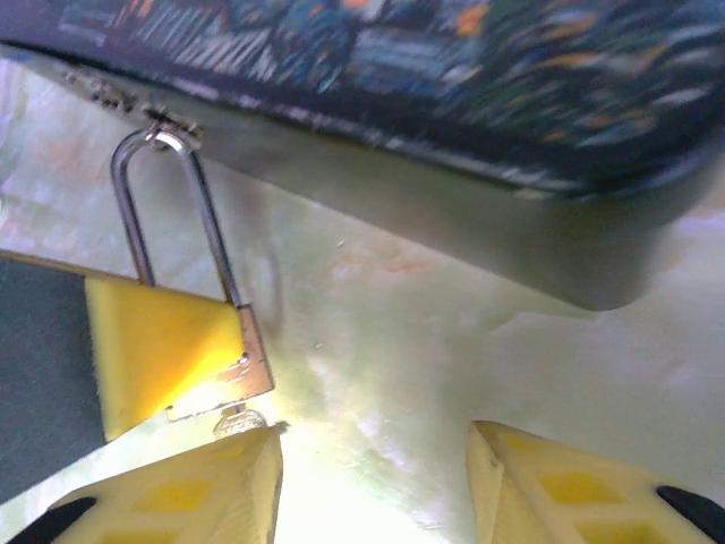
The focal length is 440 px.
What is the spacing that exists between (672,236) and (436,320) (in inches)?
2.53

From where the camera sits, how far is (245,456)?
0.076m

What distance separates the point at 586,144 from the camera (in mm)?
43

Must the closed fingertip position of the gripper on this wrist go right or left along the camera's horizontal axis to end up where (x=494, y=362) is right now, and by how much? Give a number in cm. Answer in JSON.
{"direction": "right", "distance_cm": 3.4}

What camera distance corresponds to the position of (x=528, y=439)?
8.1 cm

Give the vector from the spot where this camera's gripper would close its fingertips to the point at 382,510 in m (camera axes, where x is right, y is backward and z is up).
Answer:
(0.003, -0.034, -0.033)

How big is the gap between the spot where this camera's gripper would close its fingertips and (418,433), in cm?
3.8

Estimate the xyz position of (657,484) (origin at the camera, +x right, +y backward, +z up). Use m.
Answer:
(0.043, -0.064, -0.031)

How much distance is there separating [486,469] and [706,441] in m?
0.057

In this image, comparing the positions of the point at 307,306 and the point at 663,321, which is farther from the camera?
the point at 307,306

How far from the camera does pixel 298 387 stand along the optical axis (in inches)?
5.91

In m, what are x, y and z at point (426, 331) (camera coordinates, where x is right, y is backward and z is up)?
(0.018, -0.133, -0.018)

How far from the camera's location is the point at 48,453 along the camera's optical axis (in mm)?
89

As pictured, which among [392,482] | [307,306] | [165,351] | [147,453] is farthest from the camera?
[147,453]

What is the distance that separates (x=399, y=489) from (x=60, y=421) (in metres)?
0.087

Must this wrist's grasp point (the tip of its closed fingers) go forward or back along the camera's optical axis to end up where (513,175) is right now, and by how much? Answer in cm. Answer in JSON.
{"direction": "back", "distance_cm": 4.7}

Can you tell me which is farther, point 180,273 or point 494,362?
point 180,273

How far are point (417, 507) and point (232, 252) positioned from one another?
0.115 m

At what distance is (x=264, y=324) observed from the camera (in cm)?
16.3

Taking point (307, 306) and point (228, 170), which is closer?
point (307, 306)

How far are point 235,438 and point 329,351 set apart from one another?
0.065 meters

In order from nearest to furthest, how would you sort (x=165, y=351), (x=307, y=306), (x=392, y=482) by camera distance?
(x=165, y=351) → (x=392, y=482) → (x=307, y=306)

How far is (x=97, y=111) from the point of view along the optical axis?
25.6 cm

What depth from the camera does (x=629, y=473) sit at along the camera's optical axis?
68mm

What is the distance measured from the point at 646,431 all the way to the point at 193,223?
17.9cm

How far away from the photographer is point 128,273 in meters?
0.208

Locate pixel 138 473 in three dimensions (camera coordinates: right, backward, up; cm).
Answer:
(-3.7, -7.1, -3.3)
